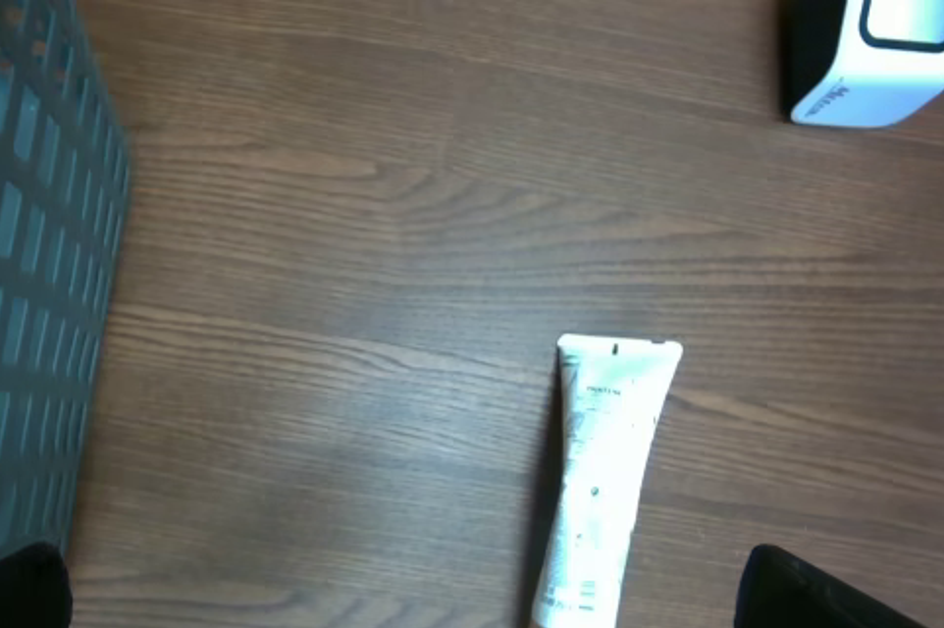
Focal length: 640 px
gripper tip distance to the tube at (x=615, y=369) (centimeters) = 33.6
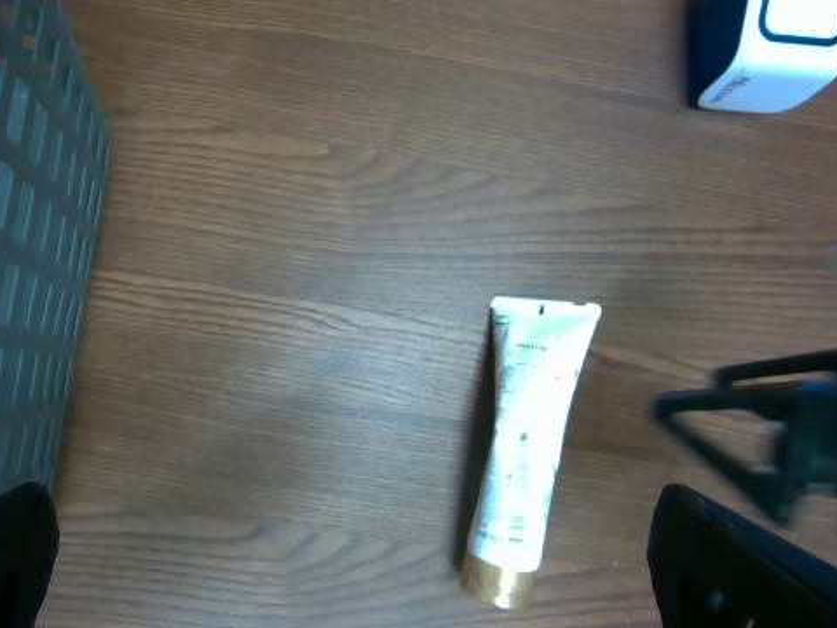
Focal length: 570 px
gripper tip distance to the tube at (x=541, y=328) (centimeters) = 33.6
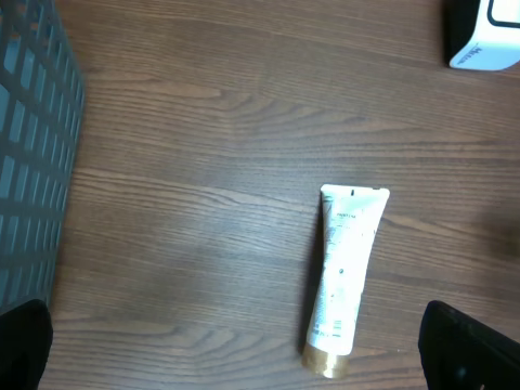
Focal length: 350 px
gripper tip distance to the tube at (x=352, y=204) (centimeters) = 33.6
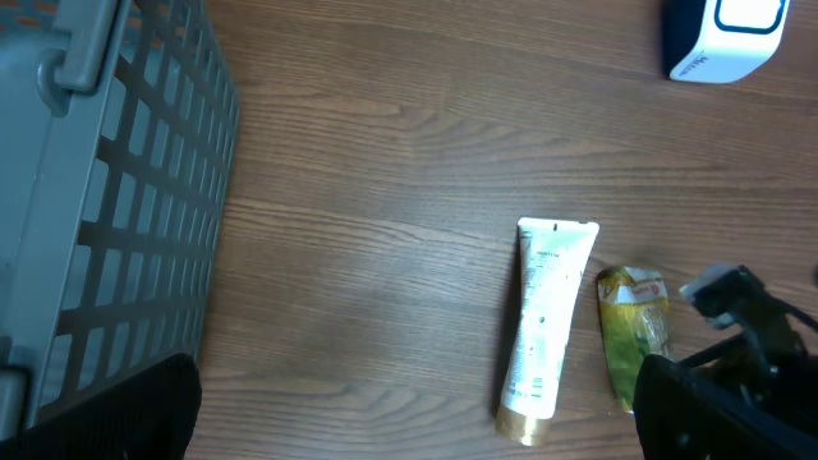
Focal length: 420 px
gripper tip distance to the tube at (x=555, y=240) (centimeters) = 33.6
